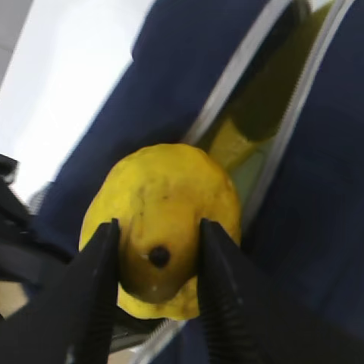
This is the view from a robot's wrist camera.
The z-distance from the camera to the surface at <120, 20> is 18 in.
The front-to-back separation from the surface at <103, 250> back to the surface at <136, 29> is 14 in.
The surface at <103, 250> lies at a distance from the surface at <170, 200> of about 1 in.
